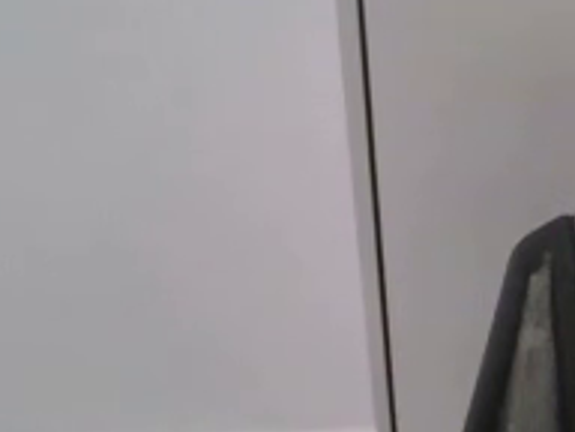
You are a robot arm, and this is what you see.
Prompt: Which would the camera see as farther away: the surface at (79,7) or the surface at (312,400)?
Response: the surface at (312,400)

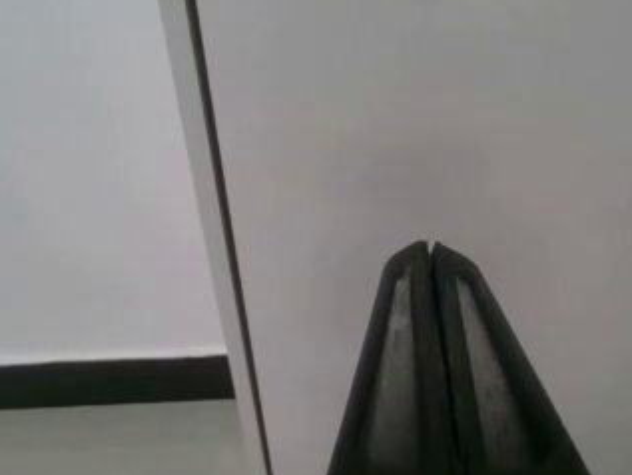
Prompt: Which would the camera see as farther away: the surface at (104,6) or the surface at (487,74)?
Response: the surface at (104,6)

